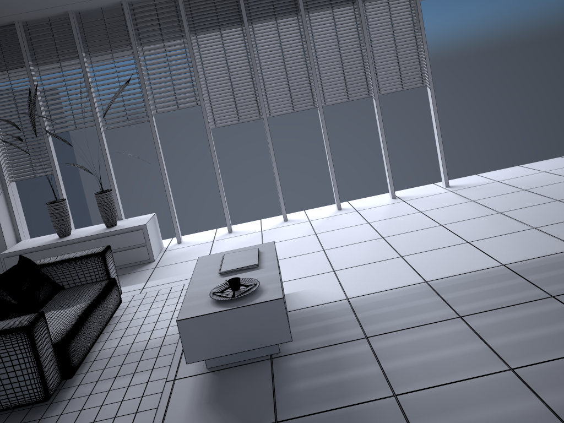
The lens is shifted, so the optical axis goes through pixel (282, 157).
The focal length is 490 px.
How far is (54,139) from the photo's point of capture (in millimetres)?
16895

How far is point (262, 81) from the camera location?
6.13 meters

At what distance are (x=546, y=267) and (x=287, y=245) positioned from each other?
253cm

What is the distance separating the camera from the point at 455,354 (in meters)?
2.65

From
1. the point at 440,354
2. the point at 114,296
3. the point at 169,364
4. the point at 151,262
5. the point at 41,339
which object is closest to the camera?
the point at 440,354

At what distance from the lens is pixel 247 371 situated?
2.90m

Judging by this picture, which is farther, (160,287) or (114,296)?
(160,287)

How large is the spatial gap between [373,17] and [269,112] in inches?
69.9

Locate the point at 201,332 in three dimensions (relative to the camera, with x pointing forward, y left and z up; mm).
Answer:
(2887, 480, -1043)

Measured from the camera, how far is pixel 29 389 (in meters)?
2.86

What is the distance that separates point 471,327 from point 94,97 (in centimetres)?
493

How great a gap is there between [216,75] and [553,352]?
468 cm

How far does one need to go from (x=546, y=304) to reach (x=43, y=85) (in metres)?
5.73

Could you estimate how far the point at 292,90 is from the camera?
6158mm

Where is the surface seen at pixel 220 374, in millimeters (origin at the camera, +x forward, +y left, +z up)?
(2929, 374, -1308)

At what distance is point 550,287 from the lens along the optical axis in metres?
3.18

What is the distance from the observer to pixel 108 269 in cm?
427

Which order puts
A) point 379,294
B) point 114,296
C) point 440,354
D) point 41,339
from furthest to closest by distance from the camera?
point 114,296 → point 379,294 → point 41,339 → point 440,354

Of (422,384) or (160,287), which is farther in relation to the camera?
(160,287)

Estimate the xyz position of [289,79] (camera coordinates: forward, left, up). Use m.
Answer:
(6.16, -0.09, 1.00)

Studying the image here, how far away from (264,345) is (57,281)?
2259mm

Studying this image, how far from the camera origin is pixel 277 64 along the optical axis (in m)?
6.14

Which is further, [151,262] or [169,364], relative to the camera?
[151,262]
